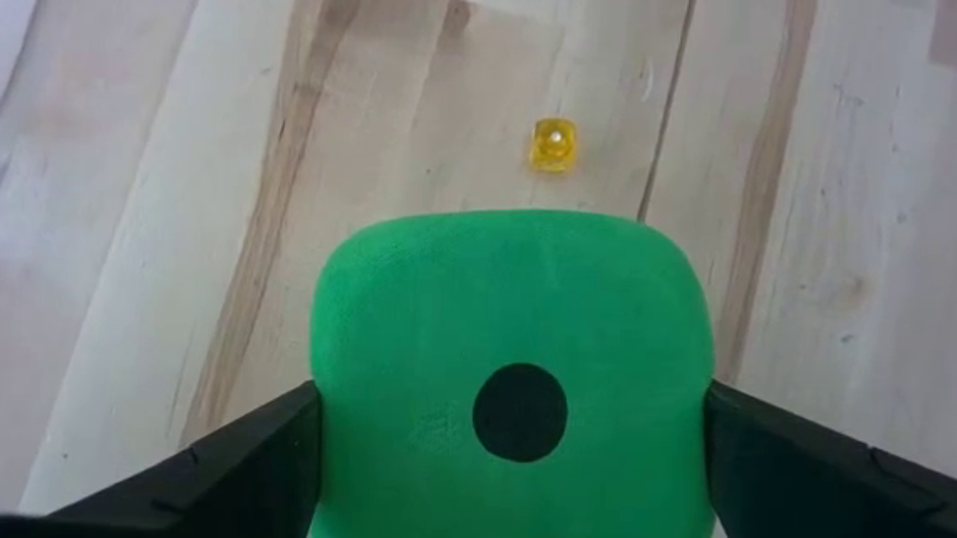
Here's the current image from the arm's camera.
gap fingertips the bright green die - 13 mm
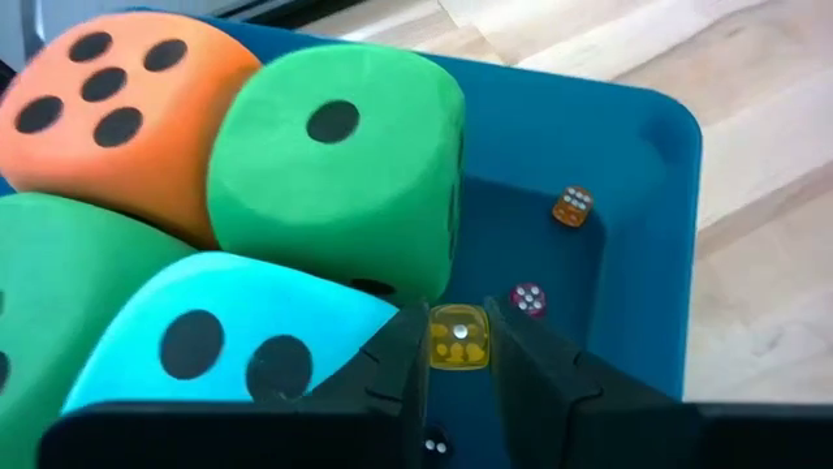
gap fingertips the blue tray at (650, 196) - 104 mm
